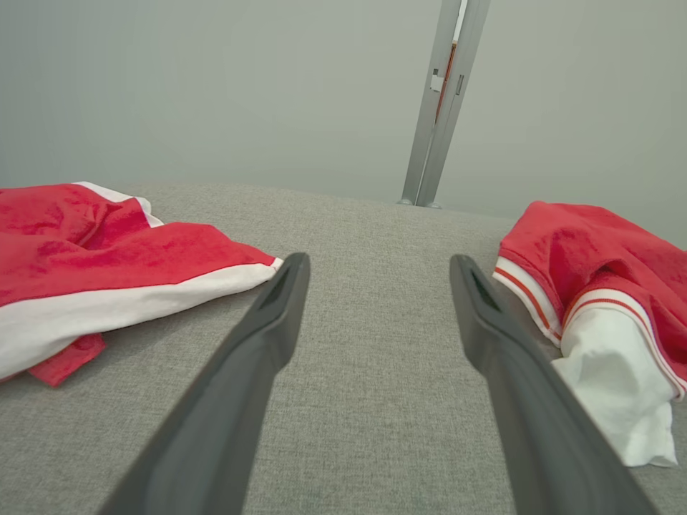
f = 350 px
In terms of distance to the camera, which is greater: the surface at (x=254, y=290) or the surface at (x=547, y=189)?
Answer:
The surface at (x=547, y=189)
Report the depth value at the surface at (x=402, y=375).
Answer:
21.9 centimeters
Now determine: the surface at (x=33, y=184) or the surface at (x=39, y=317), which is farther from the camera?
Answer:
The surface at (x=33, y=184)
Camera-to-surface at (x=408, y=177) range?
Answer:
72.5 centimeters
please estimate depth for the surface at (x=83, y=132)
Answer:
70.6 centimeters
